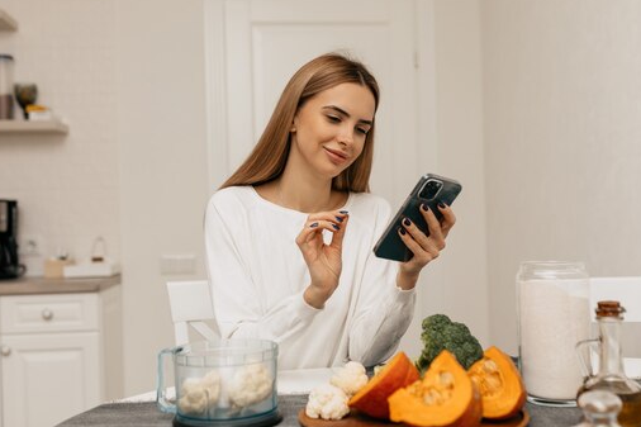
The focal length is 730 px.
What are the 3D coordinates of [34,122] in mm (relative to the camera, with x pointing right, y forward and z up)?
(-1275, 3257, 407)

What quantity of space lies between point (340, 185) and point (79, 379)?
1.60 m

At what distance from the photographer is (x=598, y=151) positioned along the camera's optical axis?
7.06 feet

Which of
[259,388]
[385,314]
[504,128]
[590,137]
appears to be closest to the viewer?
[259,388]

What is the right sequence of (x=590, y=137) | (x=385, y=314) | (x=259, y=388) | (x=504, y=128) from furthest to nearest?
(x=504, y=128) > (x=590, y=137) > (x=385, y=314) > (x=259, y=388)

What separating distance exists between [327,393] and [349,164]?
90 cm

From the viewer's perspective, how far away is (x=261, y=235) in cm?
176

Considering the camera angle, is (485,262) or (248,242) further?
(485,262)

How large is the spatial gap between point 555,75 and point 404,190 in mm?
1107

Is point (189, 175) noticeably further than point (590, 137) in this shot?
Yes

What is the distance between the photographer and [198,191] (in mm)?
3423

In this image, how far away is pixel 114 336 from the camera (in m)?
3.23

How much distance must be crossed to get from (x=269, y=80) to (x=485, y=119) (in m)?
1.04

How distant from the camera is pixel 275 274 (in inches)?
68.1

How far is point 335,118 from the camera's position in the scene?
5.55ft

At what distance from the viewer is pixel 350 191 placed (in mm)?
1957

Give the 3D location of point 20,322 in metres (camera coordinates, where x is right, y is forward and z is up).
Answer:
(-1.19, 2.91, -0.43)

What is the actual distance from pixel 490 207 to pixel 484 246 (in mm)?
214

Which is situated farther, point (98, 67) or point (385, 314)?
point (98, 67)

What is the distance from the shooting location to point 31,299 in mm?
2912

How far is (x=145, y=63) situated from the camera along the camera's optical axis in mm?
3439

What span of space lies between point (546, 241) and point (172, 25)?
1.97 m

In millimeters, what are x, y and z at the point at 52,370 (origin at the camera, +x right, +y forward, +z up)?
(-1072, 2919, -629)
